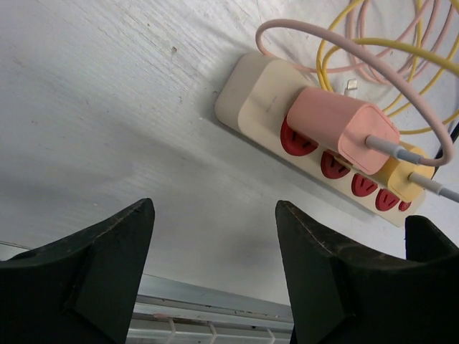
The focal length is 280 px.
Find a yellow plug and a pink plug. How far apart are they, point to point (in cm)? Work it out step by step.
Yellow plug: at (396, 171), depth: about 15.1 cm
Pink plug: at (338, 121), depth: about 13.2 cm
Offset in the image plane: about 4.6 cm
Depth offset = 15.1 - 13.2 = 1.9 cm
Total distance = sqrt(offset in the image plane^2 + depth offset^2) = sqrt(4.6^2 + 1.9^2) = 5.0 cm
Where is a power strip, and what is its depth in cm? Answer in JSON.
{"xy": [263, 86], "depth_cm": 15.1}
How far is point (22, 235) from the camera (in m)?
0.155
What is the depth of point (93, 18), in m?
0.128
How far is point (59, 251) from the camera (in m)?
0.080
